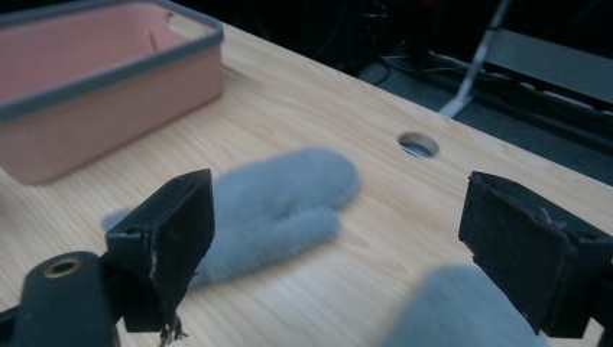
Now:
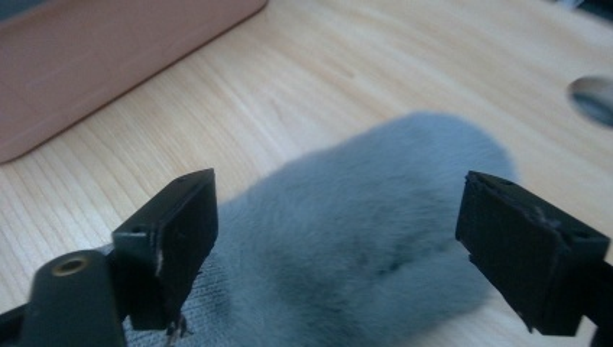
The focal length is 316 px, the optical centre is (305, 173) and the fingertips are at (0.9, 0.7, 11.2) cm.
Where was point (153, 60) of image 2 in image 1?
[148, 123]
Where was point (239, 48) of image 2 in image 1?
[203, 119]
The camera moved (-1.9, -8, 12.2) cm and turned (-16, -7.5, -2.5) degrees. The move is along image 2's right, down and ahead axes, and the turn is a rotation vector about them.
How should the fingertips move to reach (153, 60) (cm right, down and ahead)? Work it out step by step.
In image 1: (148, 123)
Lens distortion: small
Without the rotation = (148, 123) rotated by (16, 7.5, 2.5) degrees = (190, 25)
Disparity in x = 190 - 153 = 37 px
Pixels from centre = 190 - 305 = -115 px
Depth = (focal length * move right - pixels from centre * move ahead) / disparity = (316 * (-1.9) - (-115) * 12.2) / 37 = (-600.4 - (-1403)) / 37 = 802.6 / 37 = 21.7 cm
Right of the camera = (x - centre x) * depth / focal length = (153 - 305) * 21.7 / 316 = -10.4 cm
Down from the camera = (y - centre y) * depth / focal length = (60 - 173) * 21.7 / 316 = -7.8 cm
From the fingertips = (right, down, depth) - fingertips = (-10.4, -7.8, 21.7) - (0.9, 0.7, 11.2) = (-11.3, -8.5, 10.5) cm
Between the fingers? no
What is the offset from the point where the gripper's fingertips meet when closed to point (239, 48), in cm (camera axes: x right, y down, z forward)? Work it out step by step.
In image 1: (203, 119)
Lens distortion: small
Without the rotation = (203, 119) rotated by (16, 7.5, 2.5) degrees = (245, 21)
Disparity in y = 21 - 48 = -27 px
Pixels from centre = 21 - 173 = -152 px
Depth = (focal length * move down - pixels from centre * move ahead) / disparity = (316 * (-8) - (-152) * 12.2) / (-27) = (-2528 - (-1854.4)) / (-27) = -673.6 / (-27) = 24.9 cm
Right of the camera = (x - centre x) * depth / focal length = (239 - 305) * 24.9 / 316 = -5.2 cm
Down from the camera = (y - centre y) * depth / focal length = (48 - 173) * 24.9 / 316 = -9.8 cm
From the fingertips = (right, down, depth) - fingertips = (-5.2, -9.8, 24.9) - (0.9, 0.7, 11.2) = (-6.1, -10.5, 13.7) cm
Between the fingers? no
